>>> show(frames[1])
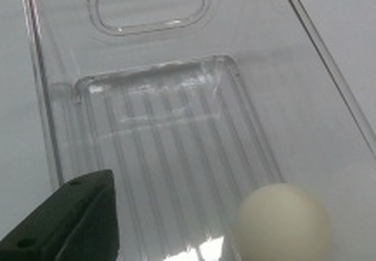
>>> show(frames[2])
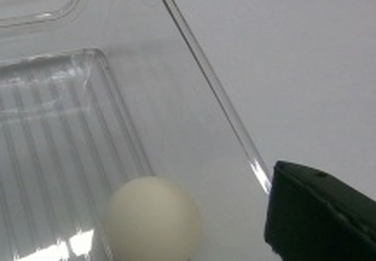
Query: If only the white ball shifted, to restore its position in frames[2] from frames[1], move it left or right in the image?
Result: Left
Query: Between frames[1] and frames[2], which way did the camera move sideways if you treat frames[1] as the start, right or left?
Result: Right
